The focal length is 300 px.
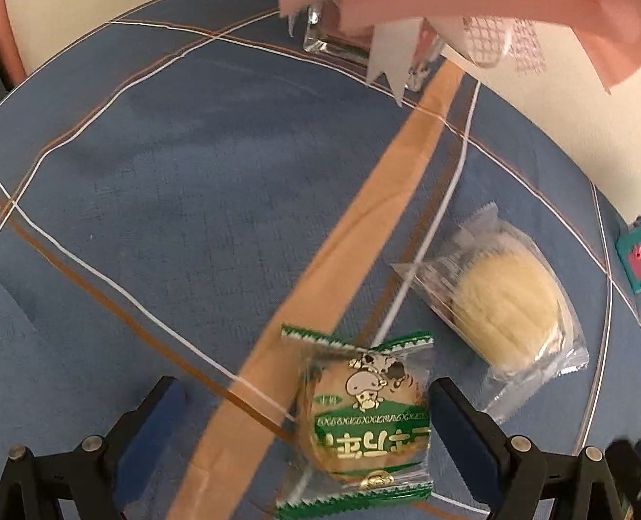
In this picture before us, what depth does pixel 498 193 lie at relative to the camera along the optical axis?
16.5 centimetres

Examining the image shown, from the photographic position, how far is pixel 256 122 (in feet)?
0.49

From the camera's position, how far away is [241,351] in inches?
3.99

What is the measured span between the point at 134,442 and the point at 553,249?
23.8 centimetres

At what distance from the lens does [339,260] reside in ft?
0.41

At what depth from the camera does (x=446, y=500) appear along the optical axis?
0.09 m

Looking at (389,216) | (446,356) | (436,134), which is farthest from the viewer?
(436,134)

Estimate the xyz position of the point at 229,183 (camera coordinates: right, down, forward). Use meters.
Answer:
(-0.040, -0.036, 0.130)

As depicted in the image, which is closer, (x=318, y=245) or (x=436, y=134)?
(x=318, y=245)

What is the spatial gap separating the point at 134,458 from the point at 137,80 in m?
0.22

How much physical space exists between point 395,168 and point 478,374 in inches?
4.32

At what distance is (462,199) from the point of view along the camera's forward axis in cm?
15.4

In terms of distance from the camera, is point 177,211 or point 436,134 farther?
point 436,134

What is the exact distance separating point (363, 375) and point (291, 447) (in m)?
0.04

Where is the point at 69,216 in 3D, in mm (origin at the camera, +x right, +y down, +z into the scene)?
(-119, -26, 108)

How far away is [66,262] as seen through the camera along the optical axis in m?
0.10

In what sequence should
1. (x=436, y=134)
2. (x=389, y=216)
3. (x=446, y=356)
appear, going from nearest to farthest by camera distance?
(x=446, y=356) → (x=389, y=216) → (x=436, y=134)

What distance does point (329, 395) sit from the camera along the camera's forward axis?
8.9 centimetres

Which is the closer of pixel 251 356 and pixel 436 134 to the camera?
pixel 251 356

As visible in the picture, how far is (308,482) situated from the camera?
0.260 ft

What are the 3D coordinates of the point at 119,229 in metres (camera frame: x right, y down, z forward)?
(-0.086, -0.016, 0.110)

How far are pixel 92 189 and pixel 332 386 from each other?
14.2cm

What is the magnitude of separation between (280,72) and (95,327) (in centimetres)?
18.4
